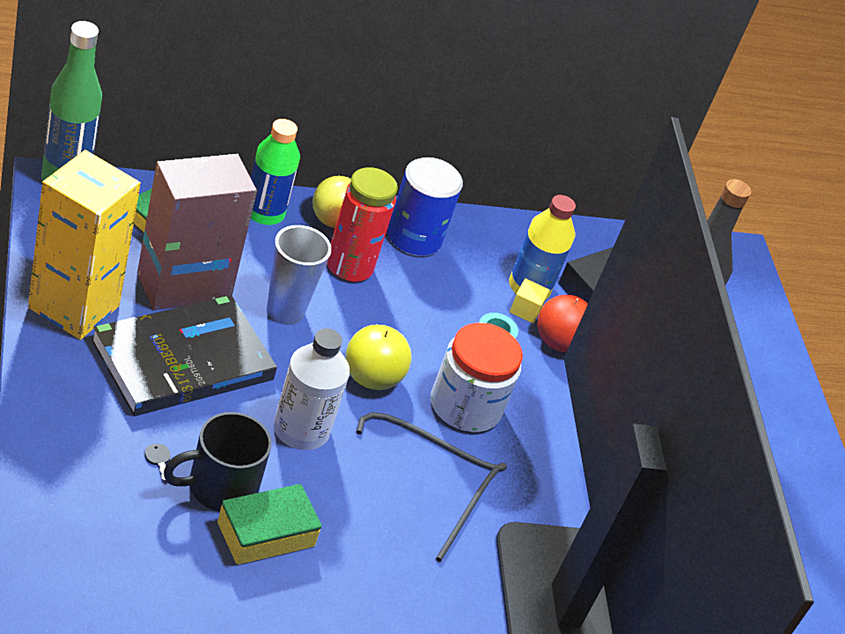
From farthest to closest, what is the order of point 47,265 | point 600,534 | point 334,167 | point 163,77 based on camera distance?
1. point 334,167
2. point 163,77
3. point 47,265
4. point 600,534

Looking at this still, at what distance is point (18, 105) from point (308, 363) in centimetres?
86.3

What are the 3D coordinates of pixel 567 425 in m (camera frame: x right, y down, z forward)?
(0.174, 0.130, 2.002)

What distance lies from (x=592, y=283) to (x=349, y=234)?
1.075ft

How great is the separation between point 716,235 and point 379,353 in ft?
1.357

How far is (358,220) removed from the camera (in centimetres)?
200.8

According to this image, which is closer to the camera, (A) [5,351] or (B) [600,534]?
(B) [600,534]

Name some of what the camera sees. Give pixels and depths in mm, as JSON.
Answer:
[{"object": "bottle", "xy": [73, 103], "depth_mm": 1970}, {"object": "key", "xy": [157, 456], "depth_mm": 1812}]

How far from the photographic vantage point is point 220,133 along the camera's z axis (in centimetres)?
251.7

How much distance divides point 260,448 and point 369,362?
7.37 inches

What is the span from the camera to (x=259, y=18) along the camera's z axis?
2.374m

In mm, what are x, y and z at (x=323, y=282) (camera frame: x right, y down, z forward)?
(-123, -43, 2071)

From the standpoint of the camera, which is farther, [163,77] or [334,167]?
[334,167]

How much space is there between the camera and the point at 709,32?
8.173 ft

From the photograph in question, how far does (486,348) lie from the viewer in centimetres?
191.0

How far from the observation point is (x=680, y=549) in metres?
1.544

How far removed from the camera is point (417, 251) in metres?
2.137

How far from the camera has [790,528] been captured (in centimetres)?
134.2
